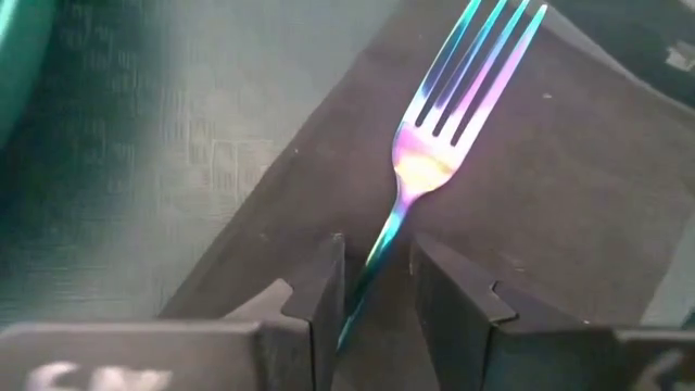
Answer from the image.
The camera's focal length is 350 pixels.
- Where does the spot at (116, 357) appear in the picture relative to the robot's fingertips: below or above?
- Below
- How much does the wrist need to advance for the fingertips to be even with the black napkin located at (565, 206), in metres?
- 0.008 m
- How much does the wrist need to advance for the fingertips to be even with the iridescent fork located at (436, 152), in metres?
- 0.015 m
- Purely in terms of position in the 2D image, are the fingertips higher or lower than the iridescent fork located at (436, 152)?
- Lower
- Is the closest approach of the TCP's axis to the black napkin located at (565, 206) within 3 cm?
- No
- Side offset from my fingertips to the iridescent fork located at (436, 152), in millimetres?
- 18 mm right
